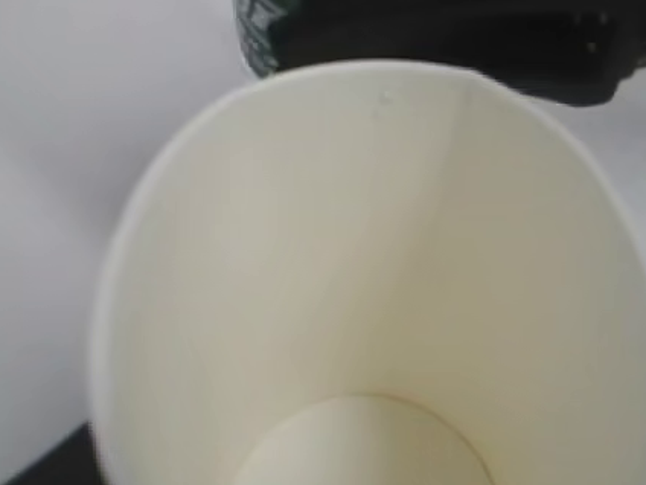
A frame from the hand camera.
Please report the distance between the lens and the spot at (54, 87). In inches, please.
Estimated at 12.7 inches.
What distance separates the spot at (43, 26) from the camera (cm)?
It's roughly 35.0 centimeters from the lens.
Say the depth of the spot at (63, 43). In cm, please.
Roughly 34.3 centimeters.
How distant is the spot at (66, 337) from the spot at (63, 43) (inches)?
I get 6.3 inches.
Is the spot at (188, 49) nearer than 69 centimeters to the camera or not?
yes
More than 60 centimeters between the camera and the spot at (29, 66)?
no
